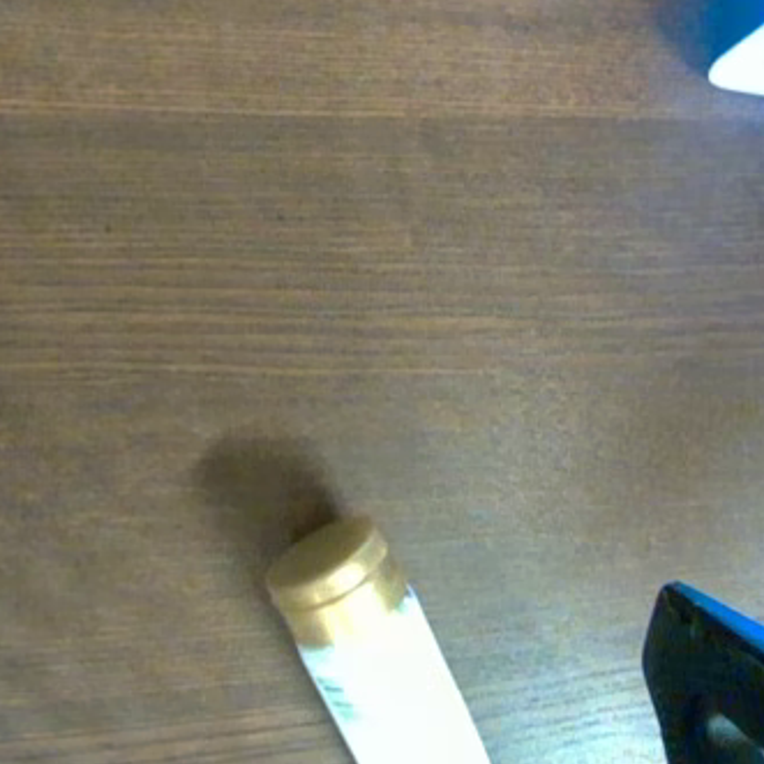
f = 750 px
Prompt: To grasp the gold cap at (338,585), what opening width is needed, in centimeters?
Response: 4.3 cm.

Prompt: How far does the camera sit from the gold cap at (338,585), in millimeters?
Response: 261 mm.

